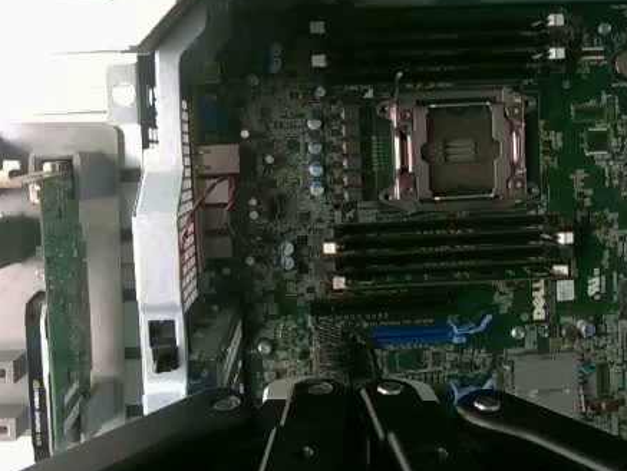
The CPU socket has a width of 8.4 cm.
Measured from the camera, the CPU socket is 36.0 cm away.
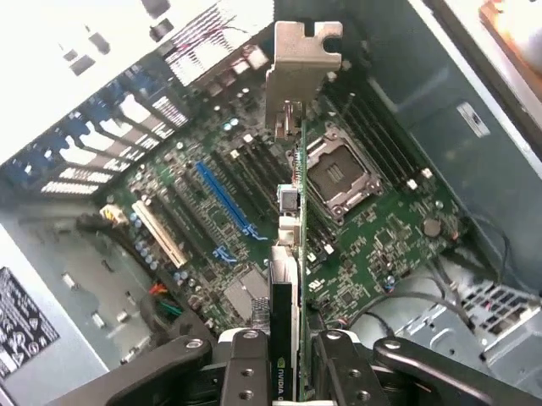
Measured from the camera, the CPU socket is 37.3 cm away.
